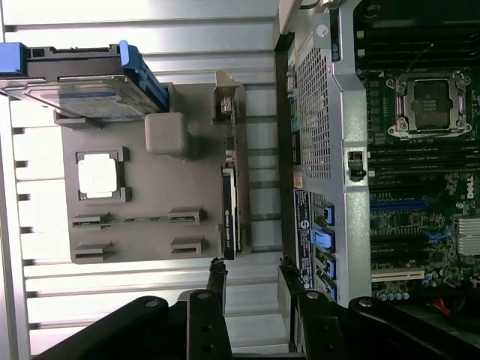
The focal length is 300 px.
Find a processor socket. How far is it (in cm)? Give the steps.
Pixel: (430, 100)
Endpoints: (395, 107), (465, 104)
Apparent span = √((465 - 395)² + (107 - 104)²) = 70 px
Physical span ≈ 8.4 cm
Distance = focal length × physical span / apparent span = 300 × 8.4 / 70 = 36.0 cm
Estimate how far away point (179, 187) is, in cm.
35.2
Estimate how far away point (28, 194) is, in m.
0.35
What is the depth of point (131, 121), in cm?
34.8
